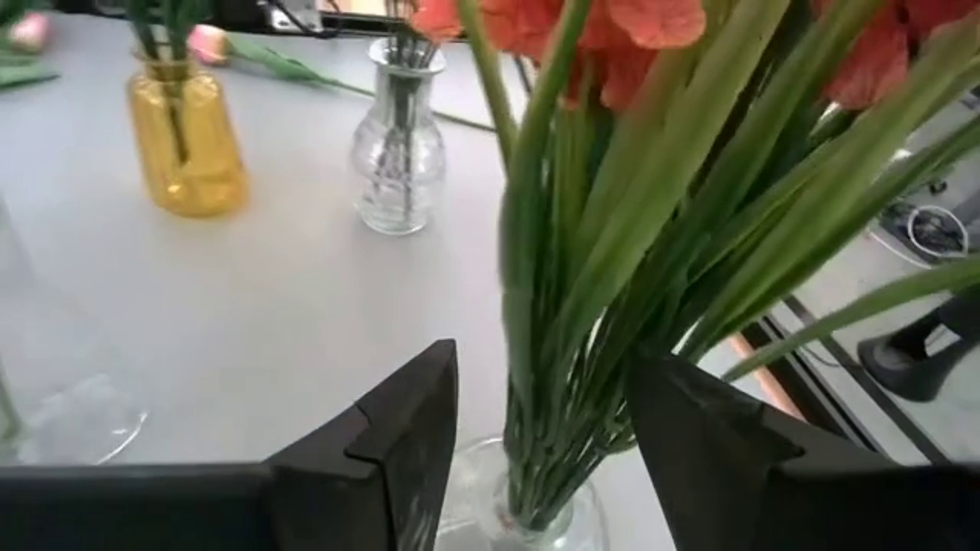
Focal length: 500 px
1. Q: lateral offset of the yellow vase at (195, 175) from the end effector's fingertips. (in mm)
Roughly 219 millimeters to the left for the yellow vase at (195, 175).
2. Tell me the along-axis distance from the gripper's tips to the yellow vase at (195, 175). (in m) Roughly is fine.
0.25 meters from the fingertips.
